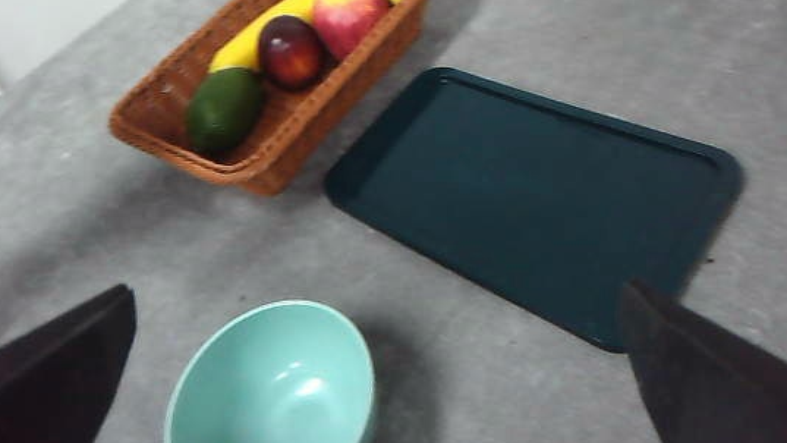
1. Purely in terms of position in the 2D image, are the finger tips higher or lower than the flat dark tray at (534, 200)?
In the 2D image, the finger tips appear lower than the flat dark tray at (534, 200).
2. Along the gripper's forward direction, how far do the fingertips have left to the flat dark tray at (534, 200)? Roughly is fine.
That'd be 31 centimetres.
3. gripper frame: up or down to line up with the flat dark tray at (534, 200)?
Move down.
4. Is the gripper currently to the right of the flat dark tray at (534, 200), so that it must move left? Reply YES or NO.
NO.
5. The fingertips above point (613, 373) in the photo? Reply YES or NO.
YES.
